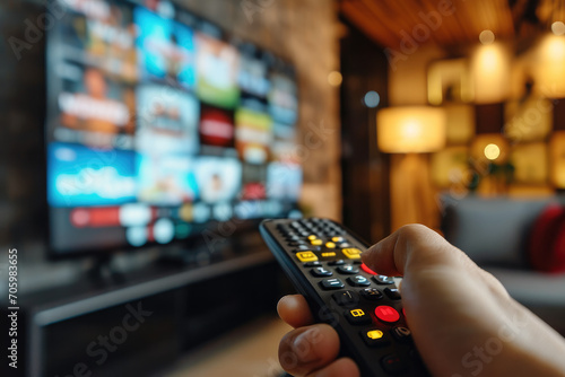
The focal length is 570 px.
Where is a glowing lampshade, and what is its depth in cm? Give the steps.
Pixel: (410, 130)
Edges: (377, 130), (445, 128)
Apparent size = sqrt((445 - 377)**2 + (130 - 128)**2) = 68 px
Actual size ~ 38.6 cm
Distance = focal length * actual size / apparent size = 570 * 38.6 / 68 = 323.6 cm
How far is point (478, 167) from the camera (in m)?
3.421
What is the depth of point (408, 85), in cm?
382.0
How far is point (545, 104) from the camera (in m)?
3.286
